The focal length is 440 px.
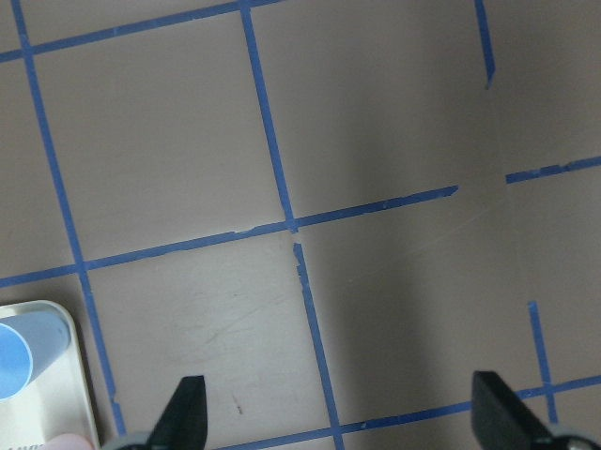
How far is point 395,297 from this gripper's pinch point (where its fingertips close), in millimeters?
334

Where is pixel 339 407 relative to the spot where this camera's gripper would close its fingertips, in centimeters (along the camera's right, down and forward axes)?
(2.8, 14.6, 33.0)

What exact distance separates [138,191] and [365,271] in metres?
0.265

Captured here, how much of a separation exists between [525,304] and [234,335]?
0.324m

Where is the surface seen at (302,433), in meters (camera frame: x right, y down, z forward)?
(0.000, 0.235, 0.493)

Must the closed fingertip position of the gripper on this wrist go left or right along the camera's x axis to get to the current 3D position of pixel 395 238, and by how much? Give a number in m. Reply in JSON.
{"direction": "right", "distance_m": 0.089}

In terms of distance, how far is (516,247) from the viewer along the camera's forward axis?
1.561 ft

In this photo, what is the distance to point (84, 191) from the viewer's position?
48.0 centimetres

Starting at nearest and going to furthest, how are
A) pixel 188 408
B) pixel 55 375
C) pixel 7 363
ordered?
pixel 188 408, pixel 7 363, pixel 55 375

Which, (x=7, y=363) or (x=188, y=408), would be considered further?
(x=7, y=363)

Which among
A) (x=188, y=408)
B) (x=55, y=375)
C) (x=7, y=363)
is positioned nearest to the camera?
(x=188, y=408)

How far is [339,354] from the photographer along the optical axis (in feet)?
1.596

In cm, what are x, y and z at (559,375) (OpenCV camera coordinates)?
(28.5, 16.6, 48.3)

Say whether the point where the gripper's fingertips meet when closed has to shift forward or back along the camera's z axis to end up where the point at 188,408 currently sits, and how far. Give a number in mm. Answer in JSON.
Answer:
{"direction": "back", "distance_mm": 36}

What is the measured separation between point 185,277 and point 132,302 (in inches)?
2.61

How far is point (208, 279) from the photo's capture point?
1.587 feet

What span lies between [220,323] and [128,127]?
23.8cm

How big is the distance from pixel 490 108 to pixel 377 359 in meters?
0.301

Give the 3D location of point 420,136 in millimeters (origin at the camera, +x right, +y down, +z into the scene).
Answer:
(126, -98, 470)

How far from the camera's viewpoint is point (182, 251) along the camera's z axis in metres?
0.482

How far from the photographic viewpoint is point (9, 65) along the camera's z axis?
471mm

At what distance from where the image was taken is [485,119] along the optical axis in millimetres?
468

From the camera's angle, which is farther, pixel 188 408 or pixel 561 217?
pixel 561 217

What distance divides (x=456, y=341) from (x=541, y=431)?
1.300 feet

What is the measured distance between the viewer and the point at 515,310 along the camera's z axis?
1.575 feet

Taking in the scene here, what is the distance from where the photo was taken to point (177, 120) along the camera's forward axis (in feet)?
1.552
